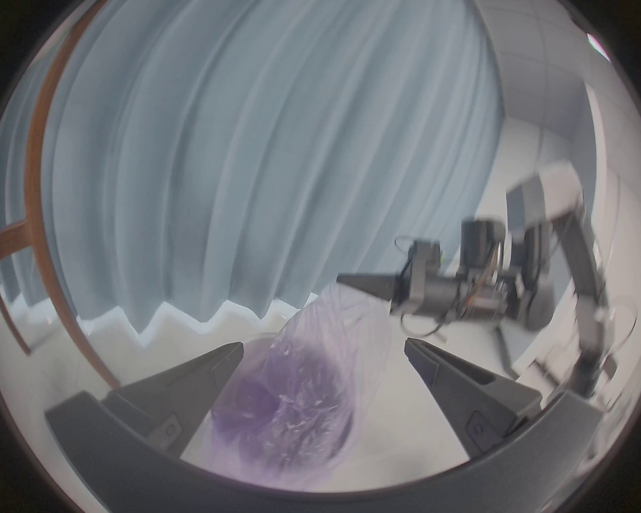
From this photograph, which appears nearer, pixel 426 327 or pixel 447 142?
pixel 447 142

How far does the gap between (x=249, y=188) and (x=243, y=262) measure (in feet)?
0.701

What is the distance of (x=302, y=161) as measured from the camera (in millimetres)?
395

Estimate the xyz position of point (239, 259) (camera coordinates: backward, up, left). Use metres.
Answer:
(-0.488, -0.010, 0.239)

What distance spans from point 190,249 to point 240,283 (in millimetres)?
198

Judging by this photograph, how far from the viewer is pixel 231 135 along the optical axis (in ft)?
0.876

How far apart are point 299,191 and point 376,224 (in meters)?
0.382

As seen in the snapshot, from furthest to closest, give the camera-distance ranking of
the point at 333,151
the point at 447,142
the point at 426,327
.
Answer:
1. the point at 426,327
2. the point at 447,142
3. the point at 333,151

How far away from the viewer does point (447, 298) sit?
15.6 cm

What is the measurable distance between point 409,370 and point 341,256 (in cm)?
58.8

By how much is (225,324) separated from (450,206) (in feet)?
4.986

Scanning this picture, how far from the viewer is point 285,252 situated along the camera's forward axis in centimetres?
46.8

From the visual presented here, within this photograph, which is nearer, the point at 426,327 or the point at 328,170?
the point at 328,170

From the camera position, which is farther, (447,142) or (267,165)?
(447,142)

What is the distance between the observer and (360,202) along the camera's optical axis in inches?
25.12

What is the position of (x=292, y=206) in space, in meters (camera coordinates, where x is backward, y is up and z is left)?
(-0.427, 0.126, 0.072)

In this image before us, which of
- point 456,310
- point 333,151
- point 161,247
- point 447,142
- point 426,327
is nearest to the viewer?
point 456,310

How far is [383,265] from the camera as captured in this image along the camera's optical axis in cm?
93.1

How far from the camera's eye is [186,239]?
1.130ft

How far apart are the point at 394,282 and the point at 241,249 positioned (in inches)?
16.75

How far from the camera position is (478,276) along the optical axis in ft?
0.473

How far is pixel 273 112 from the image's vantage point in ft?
1.123

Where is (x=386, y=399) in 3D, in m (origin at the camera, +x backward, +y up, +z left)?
(-0.465, -0.483, -0.224)
